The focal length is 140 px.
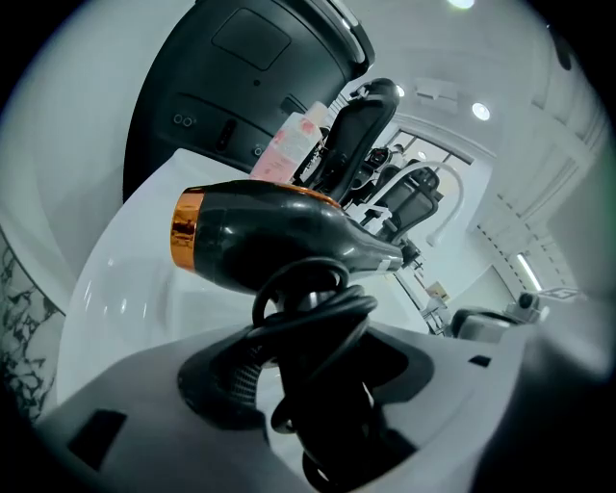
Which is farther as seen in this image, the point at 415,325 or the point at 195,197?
the point at 415,325

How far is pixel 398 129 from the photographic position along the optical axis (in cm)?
460.8

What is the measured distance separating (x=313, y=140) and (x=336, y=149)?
0.572 meters

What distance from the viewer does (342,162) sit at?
2.064 feet

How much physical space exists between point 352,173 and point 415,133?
7079mm

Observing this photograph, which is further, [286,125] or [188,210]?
[286,125]

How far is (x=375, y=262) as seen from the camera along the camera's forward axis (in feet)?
0.447

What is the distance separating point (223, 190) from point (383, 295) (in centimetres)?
44.0

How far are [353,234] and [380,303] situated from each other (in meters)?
0.308

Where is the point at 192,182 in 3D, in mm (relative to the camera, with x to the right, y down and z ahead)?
(-181, -103, 180)

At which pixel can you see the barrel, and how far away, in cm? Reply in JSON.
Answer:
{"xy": [269, 237], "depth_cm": 9.3}

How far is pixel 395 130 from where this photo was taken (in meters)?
4.681

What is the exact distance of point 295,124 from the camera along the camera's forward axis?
0.614ft

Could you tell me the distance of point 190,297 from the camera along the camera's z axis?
93mm

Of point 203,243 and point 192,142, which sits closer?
point 203,243

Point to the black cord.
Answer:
(317, 317)

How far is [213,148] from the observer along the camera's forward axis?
0.307m

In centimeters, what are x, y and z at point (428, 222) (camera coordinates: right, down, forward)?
(380.1, -78.9, 375.4)

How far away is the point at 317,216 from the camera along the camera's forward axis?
0.318 feet
